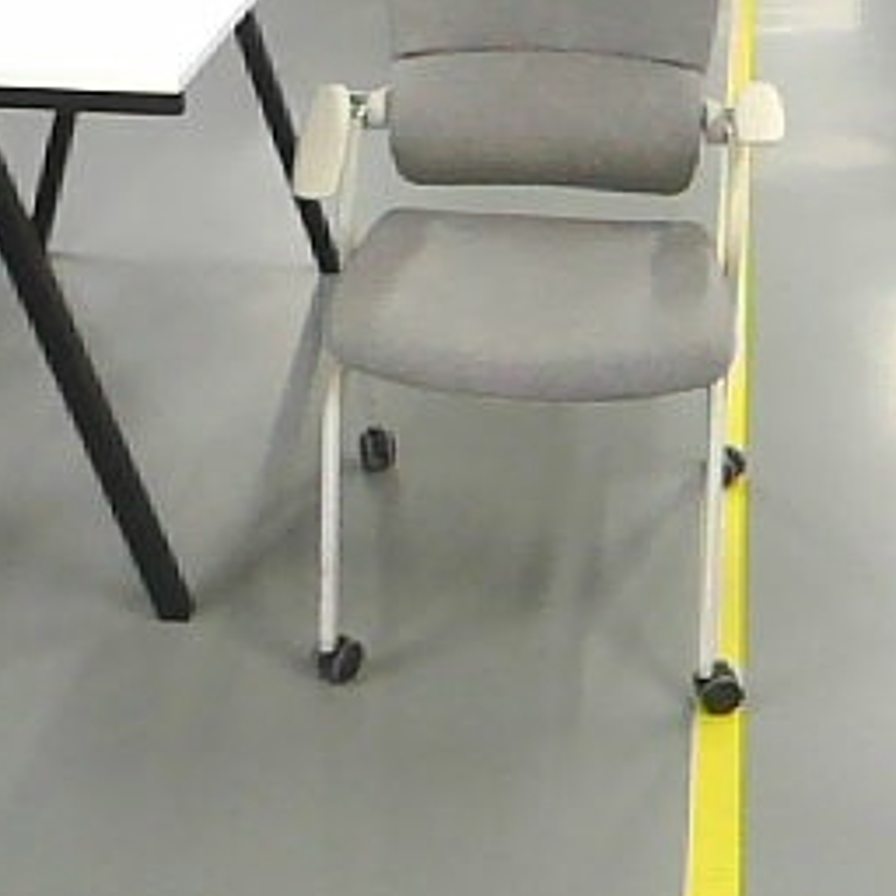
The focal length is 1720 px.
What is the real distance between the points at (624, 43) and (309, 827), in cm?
104.9
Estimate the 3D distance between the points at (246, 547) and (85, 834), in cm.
50.6
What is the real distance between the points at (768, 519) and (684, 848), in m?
0.642
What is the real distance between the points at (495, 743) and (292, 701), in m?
0.274
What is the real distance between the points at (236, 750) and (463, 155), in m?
0.803
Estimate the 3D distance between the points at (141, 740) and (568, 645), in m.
0.522
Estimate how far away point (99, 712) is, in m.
2.028
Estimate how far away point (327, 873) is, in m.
1.779
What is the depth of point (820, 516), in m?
2.337
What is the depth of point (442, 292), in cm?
199.9
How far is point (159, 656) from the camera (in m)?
2.118
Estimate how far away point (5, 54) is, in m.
1.876
